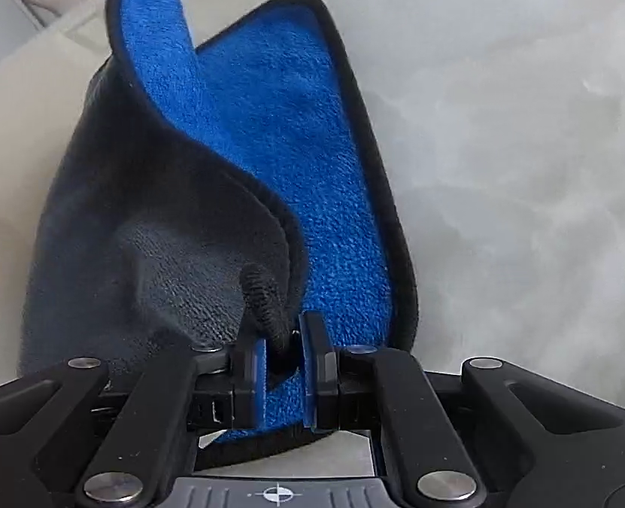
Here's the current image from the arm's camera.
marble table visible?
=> yes
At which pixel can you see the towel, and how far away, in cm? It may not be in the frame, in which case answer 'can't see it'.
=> (279, 117), 28.8 cm
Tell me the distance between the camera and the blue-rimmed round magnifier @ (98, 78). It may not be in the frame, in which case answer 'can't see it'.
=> can't see it
